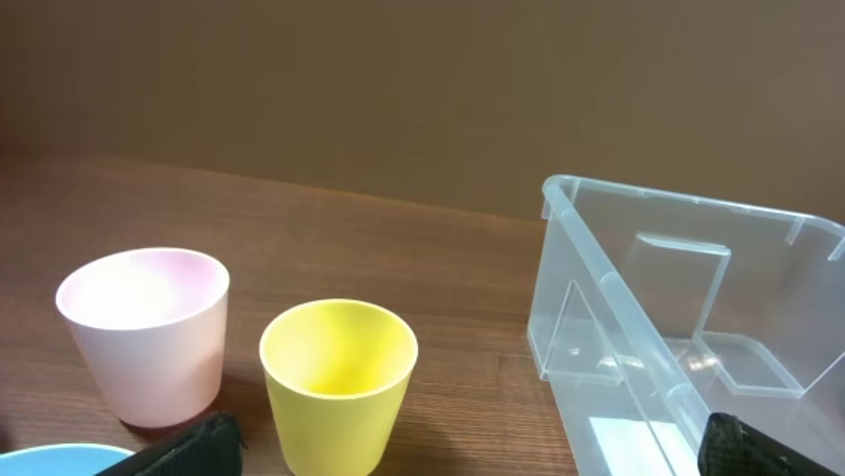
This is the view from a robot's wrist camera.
A point further along the ray from the pink cup at (x=142, y=300) past the yellow cup at (x=336, y=345) lies on which side of the yellow cup at (x=336, y=345), right or left? Return JSON.
Answer:
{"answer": "right"}
Which way, right or left in the image, would the yellow cup at (x=336, y=345) be shoved if the pink cup at (x=142, y=300) were pushed straight into it? Return JSON.
Answer:
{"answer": "right"}
